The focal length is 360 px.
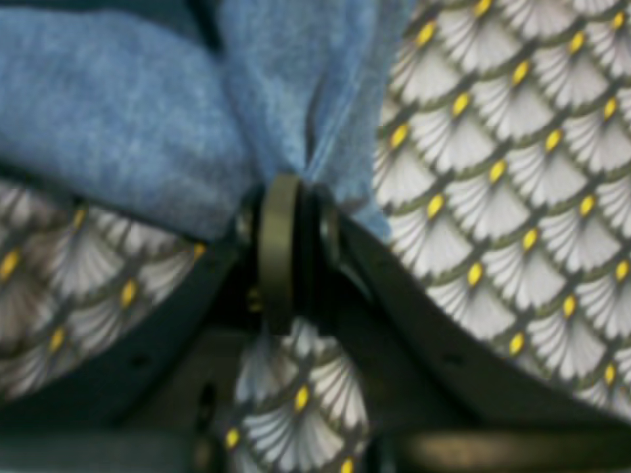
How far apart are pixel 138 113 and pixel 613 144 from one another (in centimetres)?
16.8

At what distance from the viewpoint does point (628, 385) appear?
0.451ft

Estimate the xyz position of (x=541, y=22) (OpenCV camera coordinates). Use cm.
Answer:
(8.3, -7.9, 13.5)

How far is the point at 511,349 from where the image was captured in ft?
0.42

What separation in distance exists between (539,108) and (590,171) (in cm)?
3.1

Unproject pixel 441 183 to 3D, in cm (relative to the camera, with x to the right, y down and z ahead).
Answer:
(4.3, -1.8, 12.5)

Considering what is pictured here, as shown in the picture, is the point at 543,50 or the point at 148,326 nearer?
the point at 148,326

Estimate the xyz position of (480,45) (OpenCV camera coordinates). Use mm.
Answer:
(58, -68, 130)

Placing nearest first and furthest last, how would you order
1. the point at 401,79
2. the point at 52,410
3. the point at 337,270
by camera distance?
the point at 52,410 → the point at 337,270 → the point at 401,79

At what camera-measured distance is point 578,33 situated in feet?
0.45

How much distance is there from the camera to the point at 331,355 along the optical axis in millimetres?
118

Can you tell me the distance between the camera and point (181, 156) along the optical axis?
107mm

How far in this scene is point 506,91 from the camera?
0.430 feet

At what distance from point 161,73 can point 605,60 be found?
0.529 ft

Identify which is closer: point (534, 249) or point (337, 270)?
point (337, 270)

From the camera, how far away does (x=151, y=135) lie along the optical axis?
0.346 feet

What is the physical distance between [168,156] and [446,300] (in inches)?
3.98

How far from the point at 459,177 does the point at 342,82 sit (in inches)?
2.03

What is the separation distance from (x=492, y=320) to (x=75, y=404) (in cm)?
12.3

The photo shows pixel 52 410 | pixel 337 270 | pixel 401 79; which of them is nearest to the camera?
pixel 52 410

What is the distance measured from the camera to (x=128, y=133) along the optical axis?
0.10m

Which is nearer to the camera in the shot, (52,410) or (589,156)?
(52,410)

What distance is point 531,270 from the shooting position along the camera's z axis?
131mm
